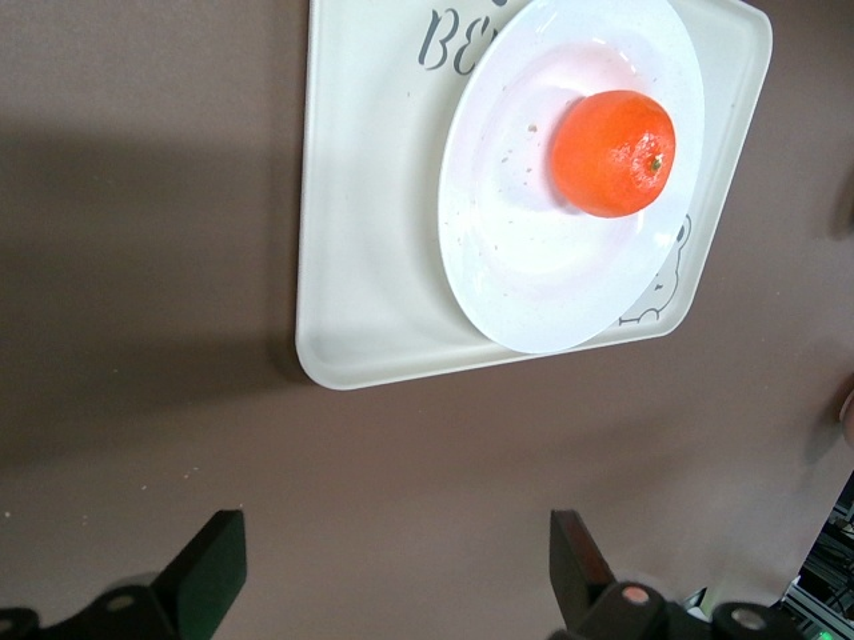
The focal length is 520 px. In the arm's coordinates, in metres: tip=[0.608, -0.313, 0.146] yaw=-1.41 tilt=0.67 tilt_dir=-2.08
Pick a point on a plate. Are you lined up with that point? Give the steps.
Plate: at (541, 272)
Going straight down, the gripper lands at: (257, 328)
Error right in the picture ~ 0.200 m
Error up in the picture ~ -0.010 m (as if seen from straight overhead; perspective puts the point's pixel above the landing spot)
Picture right, in the arm's axes = (cos(yaw), sin(yaw)) = (cos(-1.41), sin(-1.41)) = (0.160, -0.987)
Picture up, in the arm's axes = (-sin(yaw), cos(yaw)) = (0.987, 0.160)
Move = error right * picture right + error up * picture up = 0.200 * (0.160, -0.987) + (-0.010) * (0.987, 0.160) = (0.022, -0.199) m
Target = tip + move = (0.608, -0.313) + (0.022, -0.199) = (0.630, -0.512) m
Distance to move = sqrt(0.022**2 + (-0.199)**2) = 0.200 m
Lined up (within 0.02 m)? 0.200 >= 0.02, so no
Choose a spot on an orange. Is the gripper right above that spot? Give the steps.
Orange: at (615, 139)
Going straight down, the gripper lands at: (257, 328)
Error right in the picture ~ 0.205 m
Error up in the picture ~ 0.086 m
Picture right, in the arm's axes = (cos(yaw), sin(yaw)) = (cos(-1.41), sin(-1.41)) = (0.160, -0.987)
Picture up, in the arm's axes = (-sin(yaw), cos(yaw)) = (0.987, 0.160)
Move = error right * picture right + error up * picture up = 0.205 * (0.160, -0.987) + 0.086 * (0.987, 0.160) = (0.118, -0.189) m
Target = tip + move = (0.608, -0.313) + (0.118, -0.189) = (0.726, -0.502) m
Distance to move = sqrt(0.118**2 + (-0.189)**2) = 0.223 m
Lined up (within 0.02 m)? 0.223 >= 0.02, so no
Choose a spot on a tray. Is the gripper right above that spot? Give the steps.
Tray: at (380, 319)
Going straight down, the gripper lands at: (257, 328)
Error right in the picture ~ 0.075 m
Error up in the picture ~ -0.015 m
Picture right, in the arm's axes = (cos(yaw), sin(yaw)) = (cos(-1.41), sin(-1.41)) = (0.160, -0.987)
Picture up, in the arm's axes = (-sin(yaw), cos(yaw)) = (0.987, 0.160)
Move = error right * picture right + error up * picture up = 0.075 * (0.160, -0.987) + (-0.015) * (0.987, 0.160) = (-0.003, -0.076) m
Target = tip + move = (0.608, -0.313) + (-0.003, -0.076) = (0.605, -0.389) m
Distance to move = sqrt((-0.003)**2 + (-0.076)**2) = 0.076 m
Lined up (within 0.02 m)? 0.076 >= 0.02, so no
